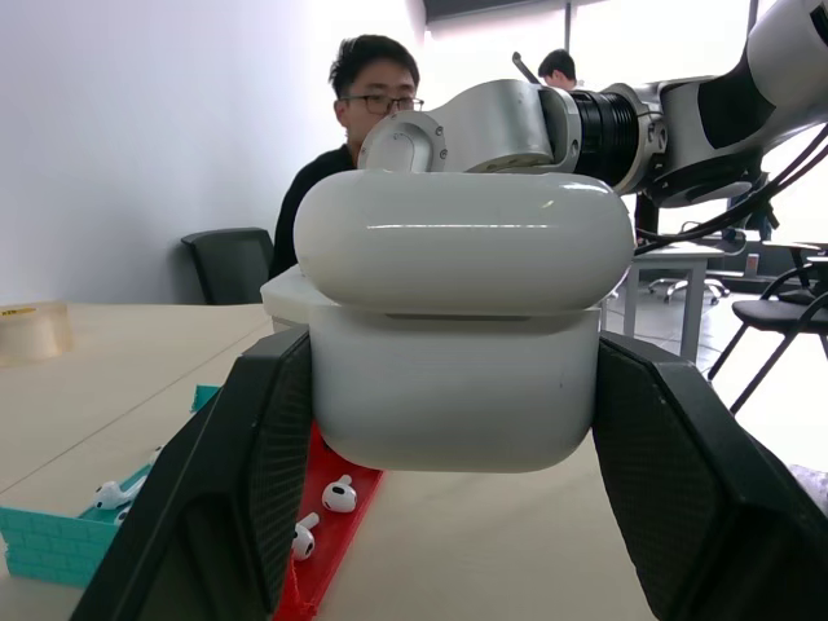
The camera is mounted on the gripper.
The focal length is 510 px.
Check whether the width of the earbud at (338, 497) is under 1.8 inches.
Answer: Yes
What's nearer the camera in this picture, the earbud at (338, 497) or the red tray?
Answer: red tray
